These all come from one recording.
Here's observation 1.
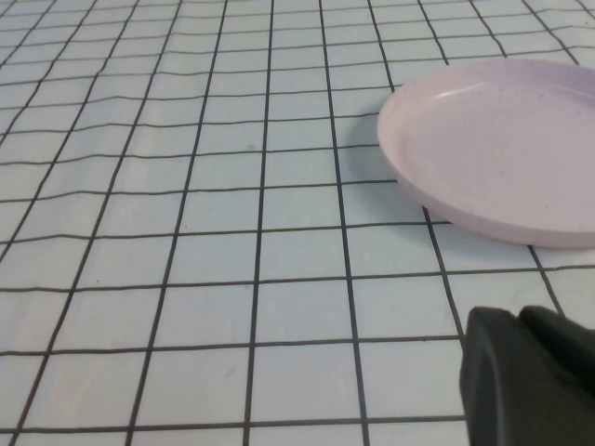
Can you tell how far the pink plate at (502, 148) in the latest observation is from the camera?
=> 14.3 inches
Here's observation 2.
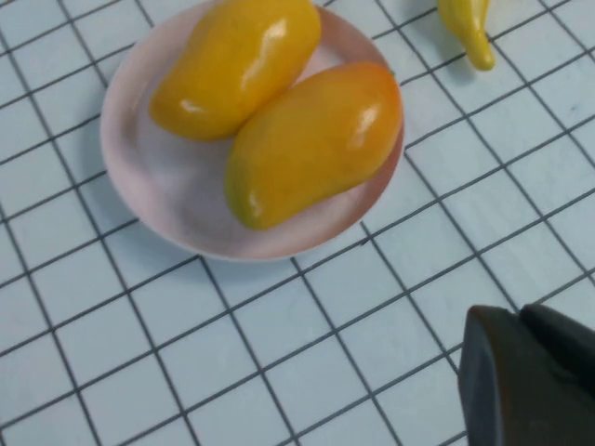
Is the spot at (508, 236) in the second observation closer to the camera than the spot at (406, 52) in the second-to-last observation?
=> Yes
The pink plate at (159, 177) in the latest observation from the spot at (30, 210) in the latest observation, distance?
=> 3.3 inches
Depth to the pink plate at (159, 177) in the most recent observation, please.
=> 14.1 inches
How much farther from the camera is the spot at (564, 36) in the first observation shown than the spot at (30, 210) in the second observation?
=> 5.0 inches
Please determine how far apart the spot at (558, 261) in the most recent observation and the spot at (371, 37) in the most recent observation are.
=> 7.4 inches
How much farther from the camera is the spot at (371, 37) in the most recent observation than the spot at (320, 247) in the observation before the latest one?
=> 2.8 inches
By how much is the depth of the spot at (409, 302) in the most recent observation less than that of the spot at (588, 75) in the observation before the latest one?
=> 2.8 inches
